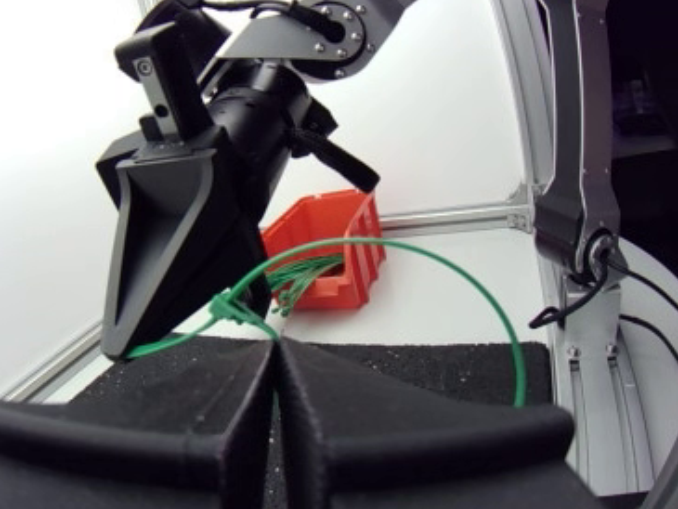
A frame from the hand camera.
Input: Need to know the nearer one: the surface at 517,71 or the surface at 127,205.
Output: The surface at 127,205
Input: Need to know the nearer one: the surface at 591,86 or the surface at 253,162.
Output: The surface at 253,162
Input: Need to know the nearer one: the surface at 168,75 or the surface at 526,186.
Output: The surface at 168,75
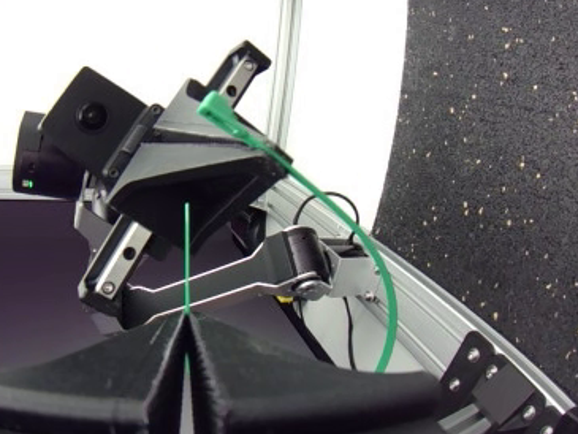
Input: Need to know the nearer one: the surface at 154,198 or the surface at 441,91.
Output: The surface at 154,198
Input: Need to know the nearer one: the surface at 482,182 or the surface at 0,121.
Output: The surface at 482,182
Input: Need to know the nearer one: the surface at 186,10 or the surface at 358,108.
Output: The surface at 358,108
